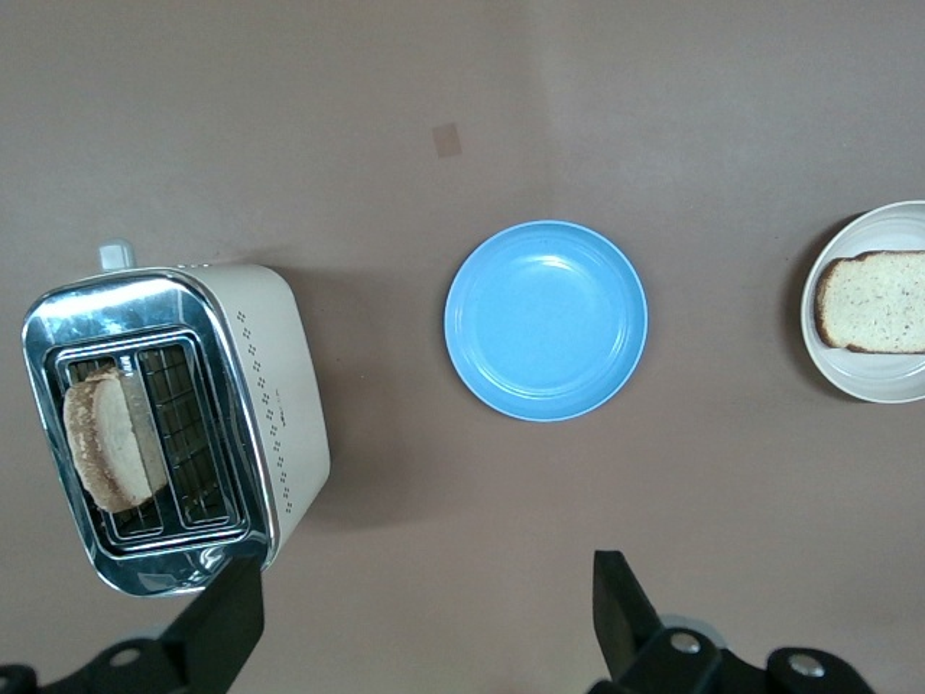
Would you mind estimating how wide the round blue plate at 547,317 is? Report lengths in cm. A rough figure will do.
about 20 centimetres
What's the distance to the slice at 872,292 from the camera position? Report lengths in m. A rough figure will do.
about 0.55 metres
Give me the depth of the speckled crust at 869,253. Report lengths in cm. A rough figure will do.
about 55 centimetres
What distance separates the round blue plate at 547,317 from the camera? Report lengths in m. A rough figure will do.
about 0.56 metres
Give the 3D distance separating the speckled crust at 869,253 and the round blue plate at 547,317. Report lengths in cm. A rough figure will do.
about 32 centimetres
